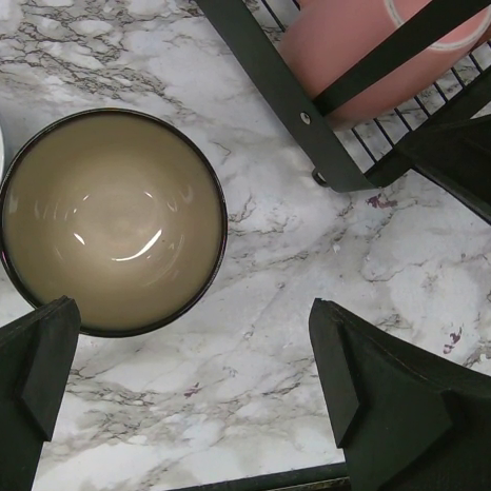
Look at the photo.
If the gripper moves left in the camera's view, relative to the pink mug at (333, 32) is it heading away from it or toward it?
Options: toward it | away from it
away from it
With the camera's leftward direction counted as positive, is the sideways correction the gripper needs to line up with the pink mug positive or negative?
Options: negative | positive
negative
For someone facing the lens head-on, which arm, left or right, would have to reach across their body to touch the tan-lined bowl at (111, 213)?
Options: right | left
left
